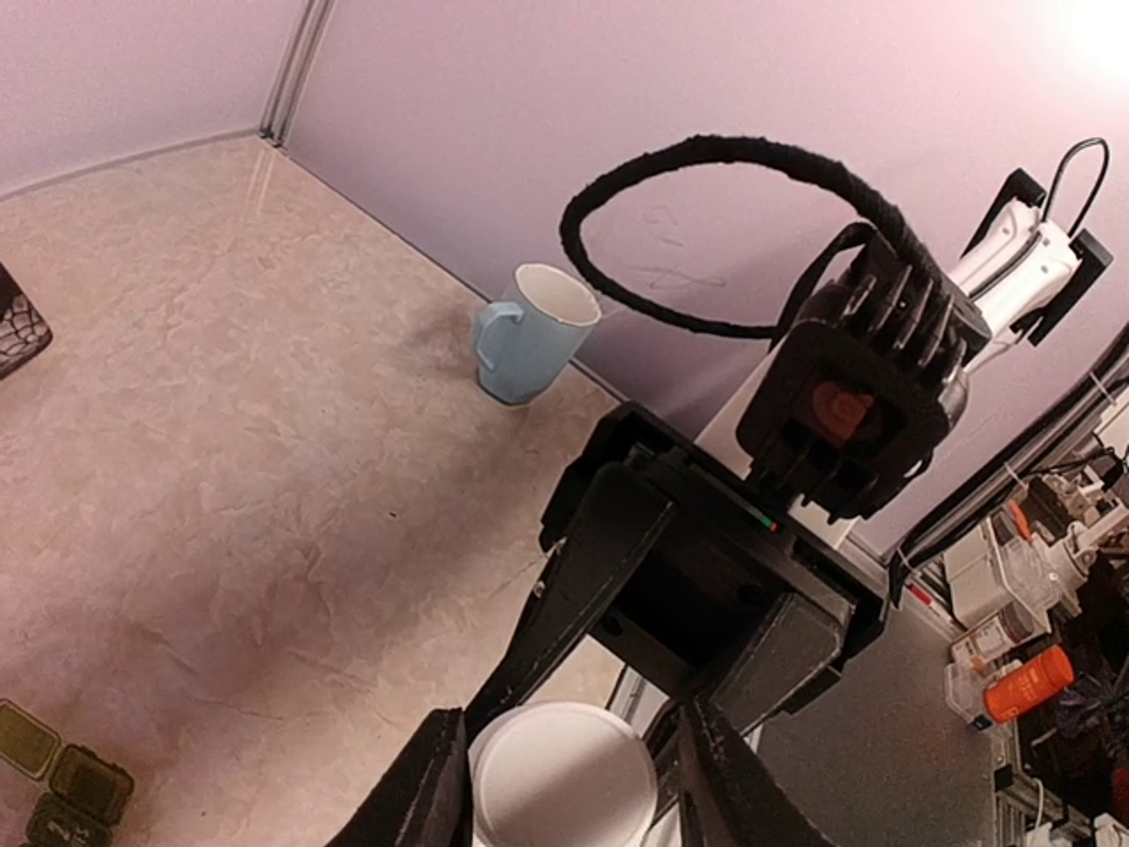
Prompt: How long is the blue mug at its longest point, in centimetres?
Response: 12.5 cm.

Prompt: distance camera the blue mug
[centimetres]
Response: 50.6 cm.

